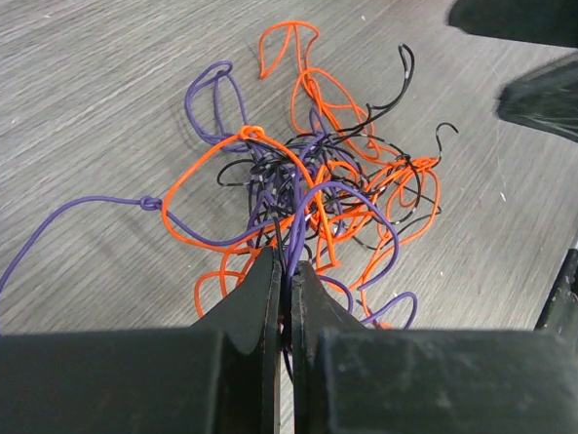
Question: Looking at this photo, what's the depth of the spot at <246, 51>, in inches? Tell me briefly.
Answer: Measured from the camera, the spot at <246, 51> is 10.4 inches away.

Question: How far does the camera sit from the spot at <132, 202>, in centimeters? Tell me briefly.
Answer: Seen from the camera, the spot at <132, 202> lies at a depth of 21.4 centimeters.

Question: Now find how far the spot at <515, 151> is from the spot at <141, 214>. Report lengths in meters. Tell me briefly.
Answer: The Euclidean distance from the spot at <141, 214> to the spot at <515, 151> measures 0.342 meters.

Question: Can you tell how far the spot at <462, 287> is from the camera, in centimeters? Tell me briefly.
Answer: Along the camera's viewing axis, the spot at <462, 287> is 31.9 centimeters out.

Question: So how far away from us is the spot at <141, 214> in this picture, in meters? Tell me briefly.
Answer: From the lens, the spot at <141, 214> is about 0.216 meters away.

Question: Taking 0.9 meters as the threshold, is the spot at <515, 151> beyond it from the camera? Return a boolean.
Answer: False

